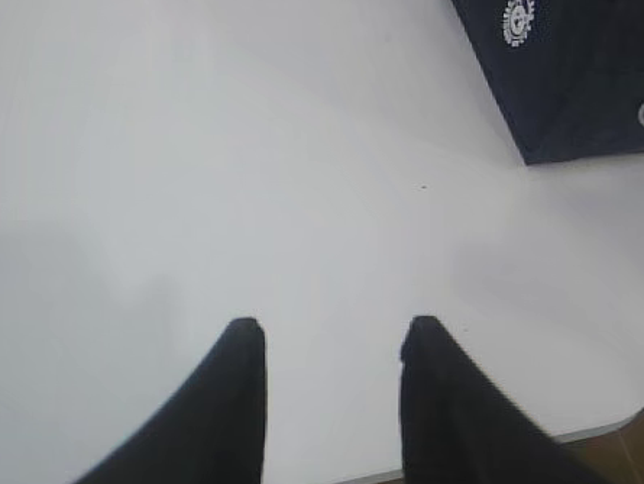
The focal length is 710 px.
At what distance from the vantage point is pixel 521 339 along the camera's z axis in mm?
389

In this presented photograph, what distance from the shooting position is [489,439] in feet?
0.271

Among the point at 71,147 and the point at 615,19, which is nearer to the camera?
the point at 615,19

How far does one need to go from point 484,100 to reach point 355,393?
221mm

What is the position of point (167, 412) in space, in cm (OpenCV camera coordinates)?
(-1.9, 2.1, 9.1)

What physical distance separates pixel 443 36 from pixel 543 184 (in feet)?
0.465

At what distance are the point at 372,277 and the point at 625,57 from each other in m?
0.180

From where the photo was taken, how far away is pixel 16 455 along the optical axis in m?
0.364

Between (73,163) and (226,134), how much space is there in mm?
100

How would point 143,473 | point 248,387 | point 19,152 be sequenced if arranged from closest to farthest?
point 143,473, point 248,387, point 19,152

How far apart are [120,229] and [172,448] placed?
36.8 centimetres

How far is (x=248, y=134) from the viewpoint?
469 mm

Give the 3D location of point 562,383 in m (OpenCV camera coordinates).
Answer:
(0.123, 0.072, 0.376)

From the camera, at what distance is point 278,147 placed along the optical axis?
0.463m

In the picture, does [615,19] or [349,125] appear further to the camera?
[349,125]

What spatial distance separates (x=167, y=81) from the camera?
1.627 ft

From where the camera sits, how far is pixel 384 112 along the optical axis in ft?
1.559

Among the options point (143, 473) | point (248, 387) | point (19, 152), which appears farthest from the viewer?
point (19, 152)

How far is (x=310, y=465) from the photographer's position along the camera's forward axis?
0.358 metres

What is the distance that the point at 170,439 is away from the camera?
8.3 cm

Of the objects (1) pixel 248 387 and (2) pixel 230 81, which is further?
(2) pixel 230 81

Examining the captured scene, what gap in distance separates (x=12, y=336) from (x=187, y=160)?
146 mm

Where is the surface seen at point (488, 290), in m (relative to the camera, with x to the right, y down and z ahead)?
(0.094, 0.027, 0.405)
